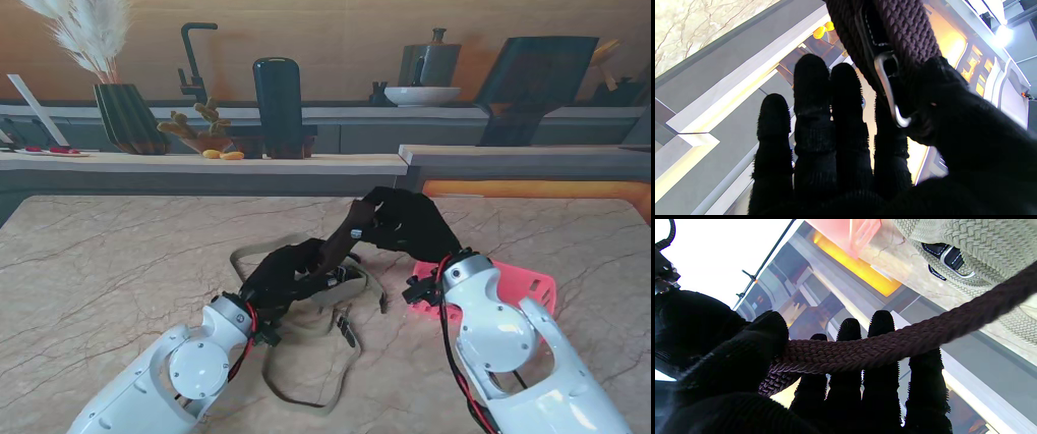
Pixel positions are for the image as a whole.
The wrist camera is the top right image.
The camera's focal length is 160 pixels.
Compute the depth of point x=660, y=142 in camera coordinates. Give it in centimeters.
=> 30.0 cm
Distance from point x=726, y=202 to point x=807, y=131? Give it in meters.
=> 0.343 m
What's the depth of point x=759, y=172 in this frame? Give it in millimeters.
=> 101 mm
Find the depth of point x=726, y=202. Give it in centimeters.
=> 30.8 cm
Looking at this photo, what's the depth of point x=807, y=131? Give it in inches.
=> 3.7 in
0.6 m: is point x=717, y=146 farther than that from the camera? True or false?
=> false
